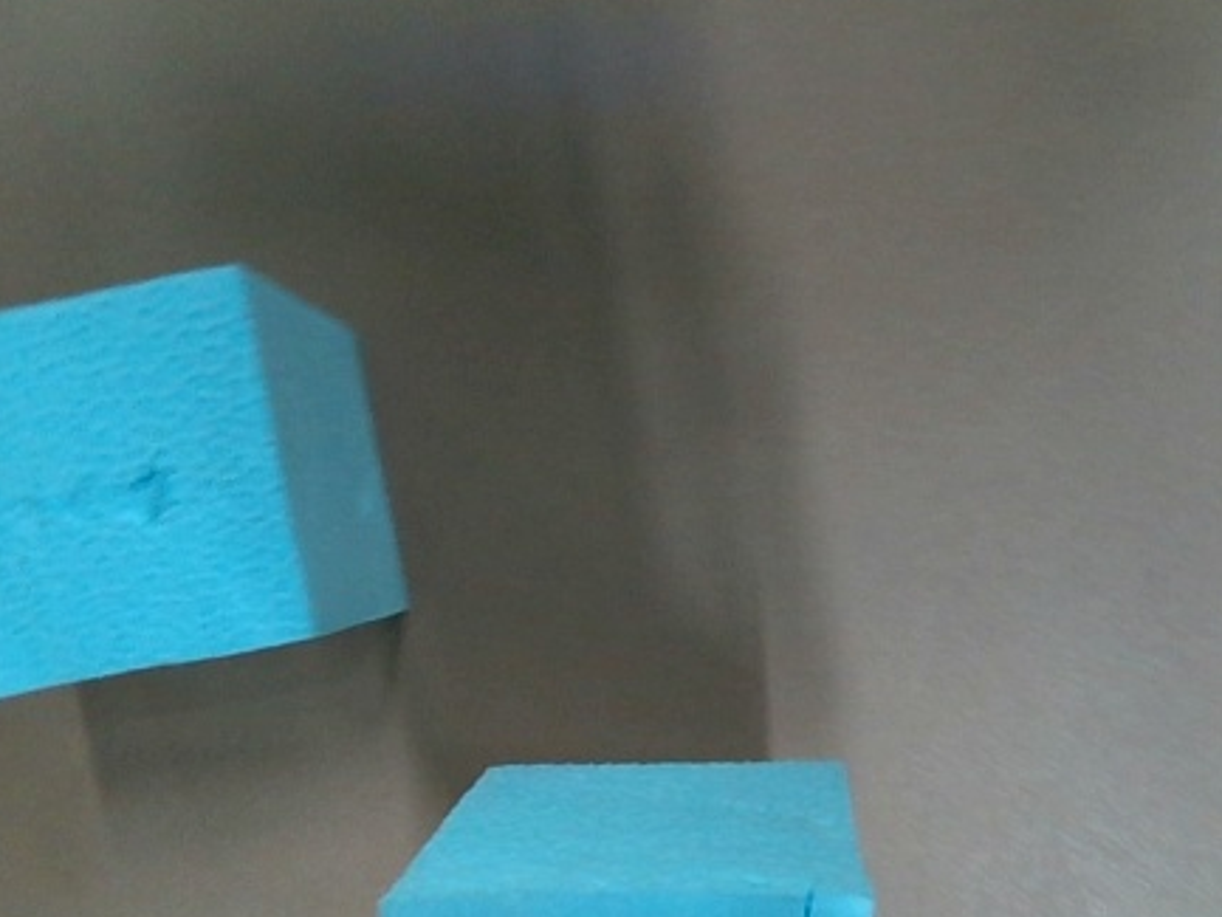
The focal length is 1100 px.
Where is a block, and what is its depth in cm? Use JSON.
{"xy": [139, 469], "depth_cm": 17.2}
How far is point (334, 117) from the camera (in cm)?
22.4
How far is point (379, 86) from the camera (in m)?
0.223
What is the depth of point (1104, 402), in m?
0.216
